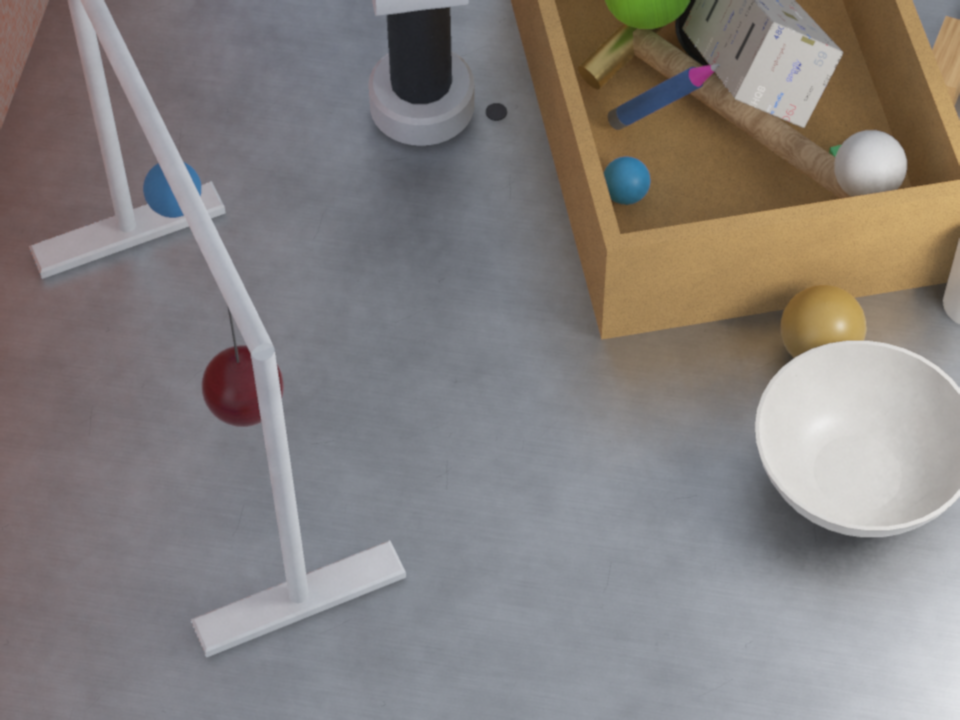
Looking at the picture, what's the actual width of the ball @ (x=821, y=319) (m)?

0.06 metres

